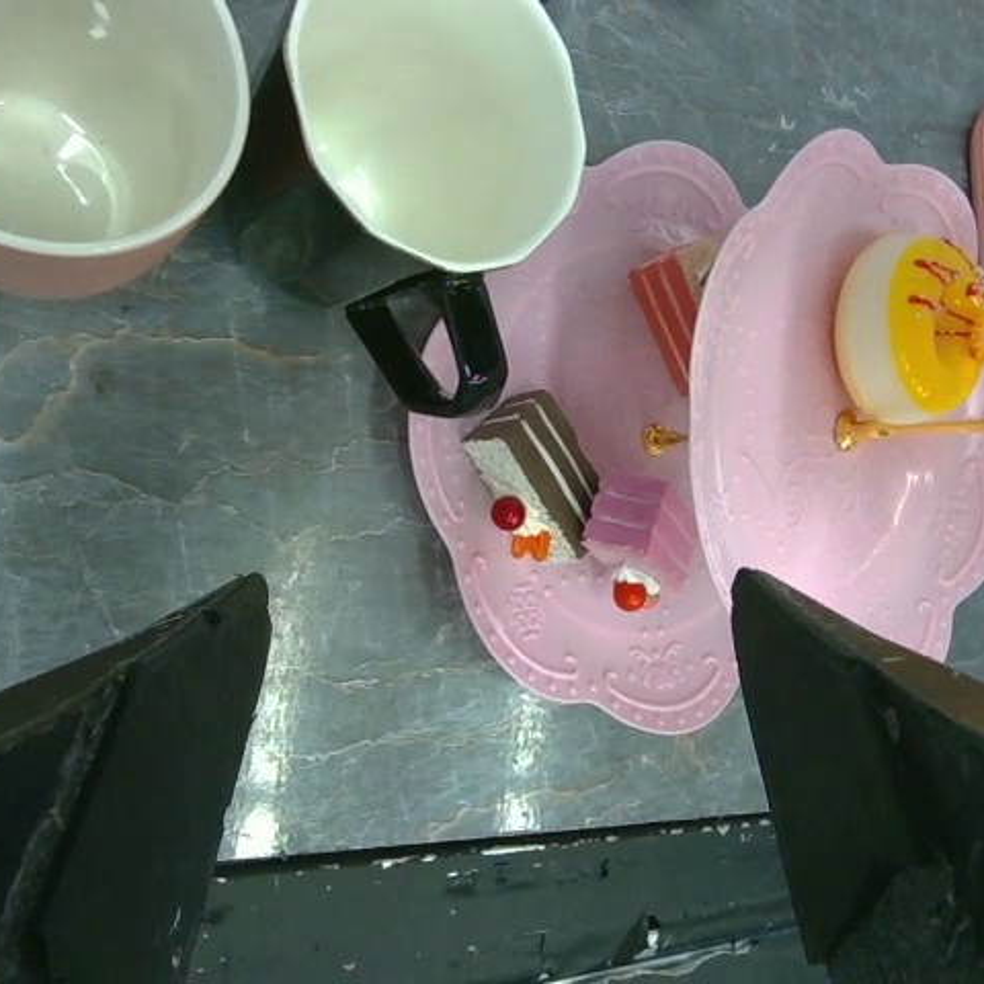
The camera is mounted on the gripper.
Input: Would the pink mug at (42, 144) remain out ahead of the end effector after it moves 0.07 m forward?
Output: yes
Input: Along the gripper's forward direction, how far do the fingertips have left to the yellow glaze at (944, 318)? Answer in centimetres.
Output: ~13.9 cm
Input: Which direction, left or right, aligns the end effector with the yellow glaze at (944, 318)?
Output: right
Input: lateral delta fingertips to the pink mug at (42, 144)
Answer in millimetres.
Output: left: 140 mm
